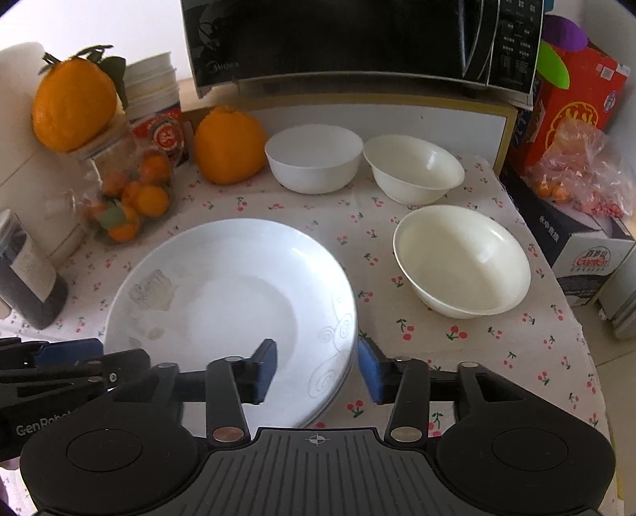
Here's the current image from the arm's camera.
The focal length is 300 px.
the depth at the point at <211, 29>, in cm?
26.3 centimeters
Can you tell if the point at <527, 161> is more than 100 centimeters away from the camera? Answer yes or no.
no
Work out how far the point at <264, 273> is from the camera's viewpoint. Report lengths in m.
0.232 meters
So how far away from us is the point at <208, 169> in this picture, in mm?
342 millimeters
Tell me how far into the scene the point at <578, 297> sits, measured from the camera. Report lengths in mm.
522 millimeters
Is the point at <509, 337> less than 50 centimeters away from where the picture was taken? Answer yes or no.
yes
